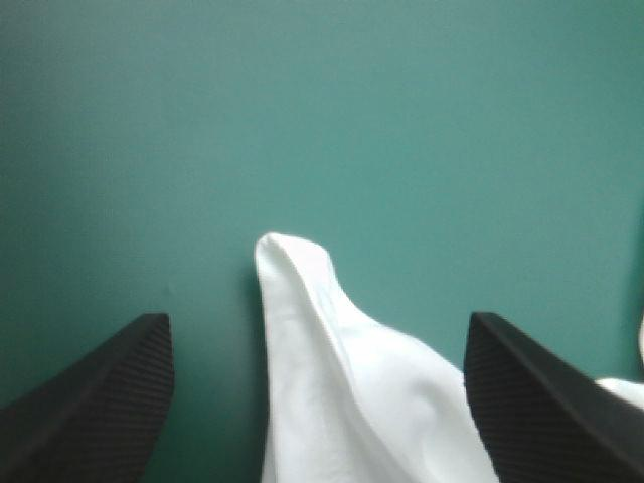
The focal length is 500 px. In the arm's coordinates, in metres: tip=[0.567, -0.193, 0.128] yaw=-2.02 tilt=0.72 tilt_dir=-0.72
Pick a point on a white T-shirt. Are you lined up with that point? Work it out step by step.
White T-shirt: at (332, 392)
Where the gripper would land if lowered straight down: (294, 357)
Offset right in the picture ≈ 0.012 m
Offset up in the picture ≈ -0.011 m
Picture right, in the arm's axes = (cos(yaw), sin(yaw)) = (cos(-2.02), sin(-2.02)) = (-0.434, -0.901)
Picture up, in the arm's axes = (-sin(yaw), cos(yaw)) = (0.901, -0.434)
Move = offset right × picture right + offset up × picture up = 0.012 × (-0.434, -0.901) + (-0.011) × (0.901, -0.434) = (-0.015, -0.006) m
Goal = tip + move = (0.567, -0.193) + (-0.015, -0.006) = (0.552, -0.199) m
Length of the move = √((-0.015)² + (-0.006)²) = 0.016 m
Lined up (within 0.02 m)? 0.016 < 0.02, so yes
